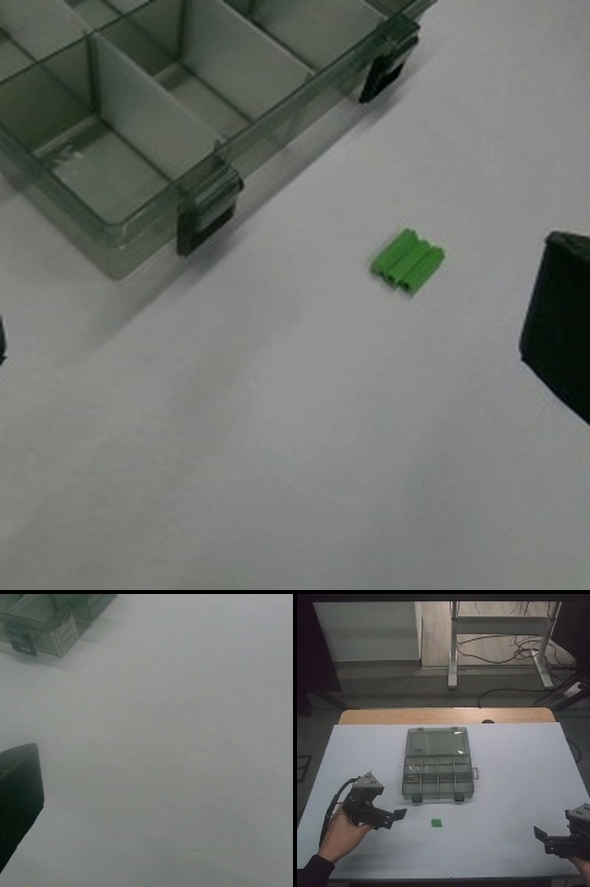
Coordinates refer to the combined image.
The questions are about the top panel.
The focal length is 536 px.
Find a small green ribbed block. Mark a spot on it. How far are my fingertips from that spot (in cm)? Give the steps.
Where the fingertips would meet: pixel (254, 272), depth ≈ 10.8 cm
Small green ribbed block: pixel (407, 259), depth ≈ 21.0 cm
Forward = object depth - fingertip depth = 21.0 - 10.8 = 10.2 cm
Right of the fingertips ≈ 6.4 cm
Down from the fingertips ≈ -0.9 cm
Straight-line distance = sqrt(forward^2 + right^2 + down^2) = sqrt(10.2^2 + 6.4^2 + (-0.9)^2) = 12.1 cm
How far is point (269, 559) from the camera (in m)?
0.16
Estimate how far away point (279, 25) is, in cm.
24.9
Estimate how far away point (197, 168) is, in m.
0.17
